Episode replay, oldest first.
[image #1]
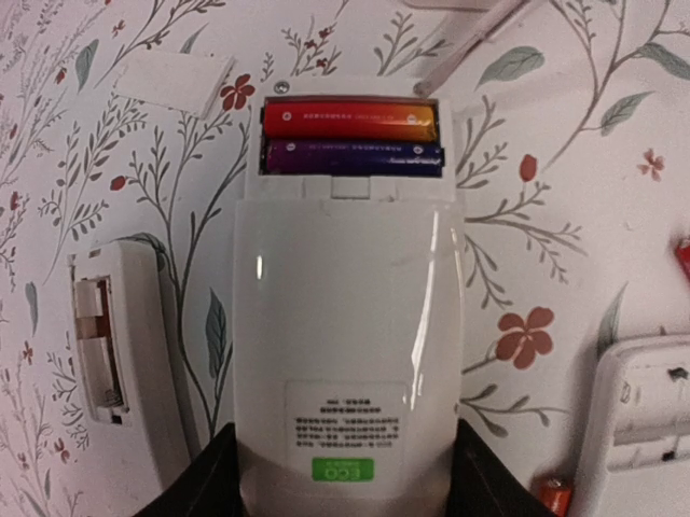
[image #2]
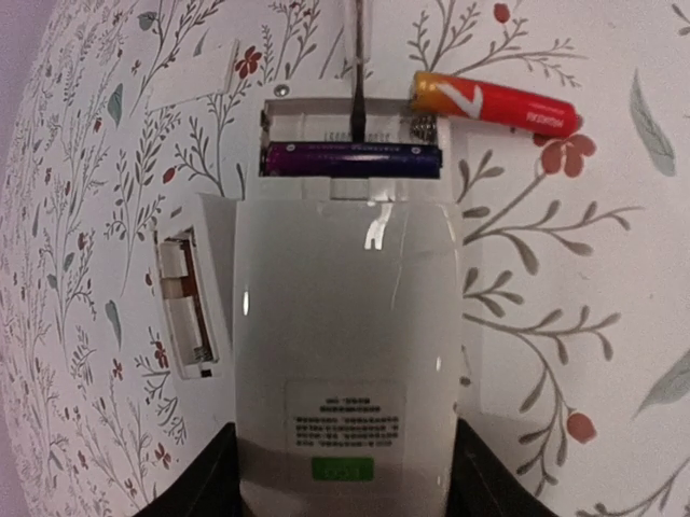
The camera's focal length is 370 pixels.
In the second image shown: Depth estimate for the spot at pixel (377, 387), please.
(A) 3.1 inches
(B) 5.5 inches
A
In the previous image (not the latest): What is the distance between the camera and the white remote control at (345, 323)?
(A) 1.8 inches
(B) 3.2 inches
B
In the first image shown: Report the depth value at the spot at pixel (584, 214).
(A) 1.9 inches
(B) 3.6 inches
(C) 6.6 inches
B
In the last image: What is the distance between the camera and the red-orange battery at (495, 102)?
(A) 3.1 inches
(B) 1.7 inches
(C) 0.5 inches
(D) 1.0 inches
A
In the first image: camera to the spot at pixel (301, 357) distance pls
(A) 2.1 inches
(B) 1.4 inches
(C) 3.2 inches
C
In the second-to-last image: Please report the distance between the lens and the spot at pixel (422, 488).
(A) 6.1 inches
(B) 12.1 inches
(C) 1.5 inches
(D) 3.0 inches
D
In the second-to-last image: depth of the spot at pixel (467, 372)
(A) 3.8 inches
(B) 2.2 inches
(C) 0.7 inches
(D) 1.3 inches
A
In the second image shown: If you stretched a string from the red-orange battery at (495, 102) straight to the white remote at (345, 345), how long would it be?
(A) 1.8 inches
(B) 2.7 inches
B
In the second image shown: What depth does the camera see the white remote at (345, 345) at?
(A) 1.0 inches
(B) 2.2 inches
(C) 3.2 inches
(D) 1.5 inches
C
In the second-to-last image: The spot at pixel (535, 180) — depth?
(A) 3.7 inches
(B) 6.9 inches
A
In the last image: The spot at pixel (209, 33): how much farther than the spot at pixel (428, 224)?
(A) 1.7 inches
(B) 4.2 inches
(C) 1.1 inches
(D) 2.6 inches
D
